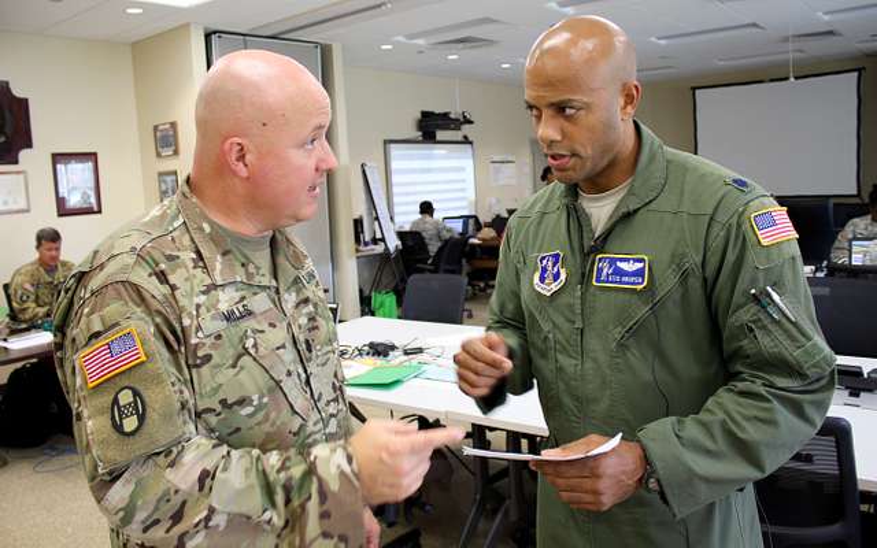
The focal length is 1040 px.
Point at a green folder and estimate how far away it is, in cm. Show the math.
Position in the image: (384, 376)
Endpoints: (346, 382), (422, 367)
Size in pixels = √((422 − 346)² + (382 − 367)²) = 77 px
Actual size ≈ 19.0 cm
Depth = focal length × actual size ÷ size in pixels = 1040 × 19.0 ÷ 77 = 256.6 cm
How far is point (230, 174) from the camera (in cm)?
160.0
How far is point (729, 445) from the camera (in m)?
1.601
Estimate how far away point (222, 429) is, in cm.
155.9
